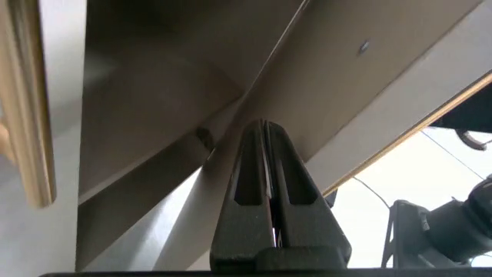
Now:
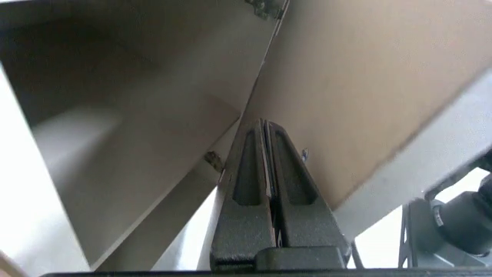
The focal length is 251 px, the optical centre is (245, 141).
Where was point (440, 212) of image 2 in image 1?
[427, 218]
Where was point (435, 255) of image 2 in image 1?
[419, 256]
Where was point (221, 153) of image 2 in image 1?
[215, 133]
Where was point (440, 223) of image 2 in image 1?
[427, 228]
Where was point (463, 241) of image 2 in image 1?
[448, 246]
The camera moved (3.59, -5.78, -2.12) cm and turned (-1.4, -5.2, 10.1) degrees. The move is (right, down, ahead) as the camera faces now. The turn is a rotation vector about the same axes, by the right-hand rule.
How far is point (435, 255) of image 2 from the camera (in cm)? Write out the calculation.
Match in image 1: (419, 256)
Lens distortion: small
Corrected for the turn = (419, 256) rotated by (1.4, 5.2, -10.1) degrees = (472, 221)
Parallax in x = 472 - 435 = 37 px
Pixels from centre = 472 - 245 = 227 px
Depth = (focal length * move right - pixels from centre * move ahead) / parallax = (251 * 3.59 - 227 * (-2.12)) / 37 = (901.09 - (-481.24)) / 37 = 1382.33 / 37 = 37.4 cm
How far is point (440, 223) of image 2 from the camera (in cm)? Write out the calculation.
Match in image 1: (427, 228)
Lens distortion: small
Corrected for the turn = (427, 228) rotated by (1.4, 5.2, -10.1) degrees = (476, 190)
Parallax in x = 476 - 440 = 36 px
Pixels from centre = 476 - 245 = 231 px
Depth = (focal length * move right - pixels from centre * move ahead) / parallax = (251 * 3.59 - 231 * (-2.12)) / 36 = (901.09 - (-489.72)) / 36 = 1390.81 / 36 = 38.6 cm
